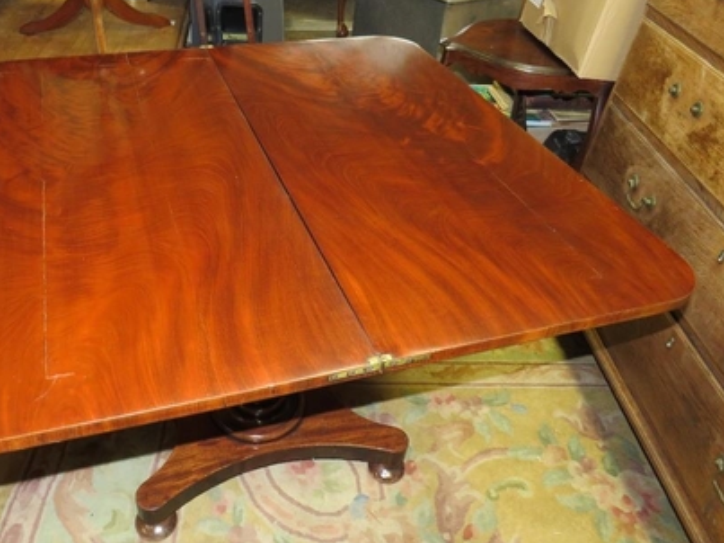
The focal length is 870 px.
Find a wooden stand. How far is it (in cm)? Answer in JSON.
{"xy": [257, 452], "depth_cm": 149.5}
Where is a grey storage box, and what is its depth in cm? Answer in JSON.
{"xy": [430, 0], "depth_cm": 229.2}
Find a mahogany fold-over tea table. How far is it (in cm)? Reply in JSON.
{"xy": [250, 254], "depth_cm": 112.7}
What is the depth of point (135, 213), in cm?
119.1
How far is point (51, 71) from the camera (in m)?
1.541
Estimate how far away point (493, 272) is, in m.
1.107
